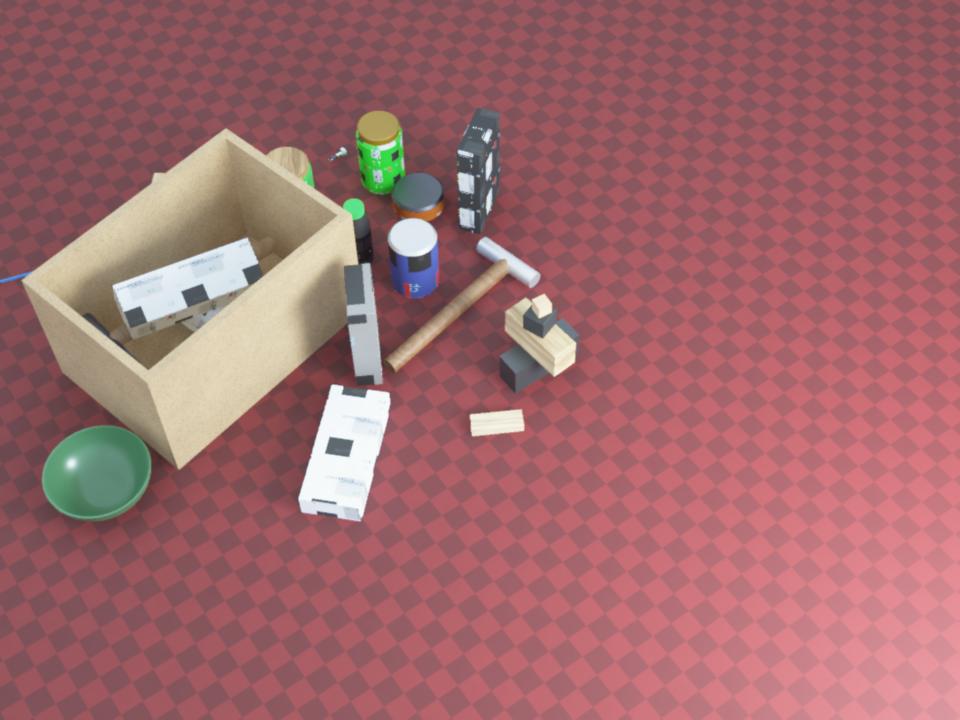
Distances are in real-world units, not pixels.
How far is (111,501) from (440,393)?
0.493 metres

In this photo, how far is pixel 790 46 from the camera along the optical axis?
247.1cm

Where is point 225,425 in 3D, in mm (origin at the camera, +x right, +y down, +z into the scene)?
(-369, 95, 2008)

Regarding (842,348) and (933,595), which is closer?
(933,595)

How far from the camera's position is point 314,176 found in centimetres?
229.9

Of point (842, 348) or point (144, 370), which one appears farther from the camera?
point (842, 348)

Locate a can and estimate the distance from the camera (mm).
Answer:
[413,258], 2066 mm

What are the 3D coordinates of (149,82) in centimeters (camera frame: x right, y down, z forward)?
(-58.0, -48.7, 243.1)

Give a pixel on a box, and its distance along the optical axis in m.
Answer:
(345, 453), 1.944 m

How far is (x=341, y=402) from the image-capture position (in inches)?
78.49

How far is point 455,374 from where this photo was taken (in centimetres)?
206.7

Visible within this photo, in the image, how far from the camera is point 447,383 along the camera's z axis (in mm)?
2057

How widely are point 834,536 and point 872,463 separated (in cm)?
13.6

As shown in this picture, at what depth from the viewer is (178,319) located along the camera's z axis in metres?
2.000

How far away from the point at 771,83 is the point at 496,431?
866 millimetres

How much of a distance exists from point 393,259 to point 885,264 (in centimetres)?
77.4

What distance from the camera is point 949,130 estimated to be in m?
2.349

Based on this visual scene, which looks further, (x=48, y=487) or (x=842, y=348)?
(x=842, y=348)

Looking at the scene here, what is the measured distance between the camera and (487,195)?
2198 mm
